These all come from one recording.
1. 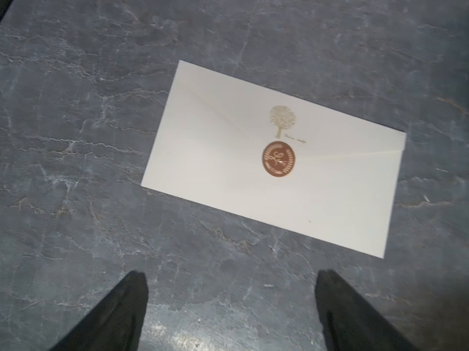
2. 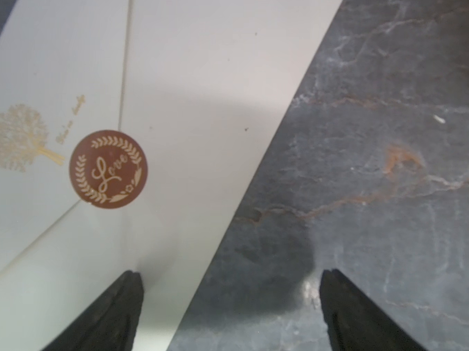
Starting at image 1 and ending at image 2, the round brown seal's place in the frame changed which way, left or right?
left
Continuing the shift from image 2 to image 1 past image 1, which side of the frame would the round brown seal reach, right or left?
right
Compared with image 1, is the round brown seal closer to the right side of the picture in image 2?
no
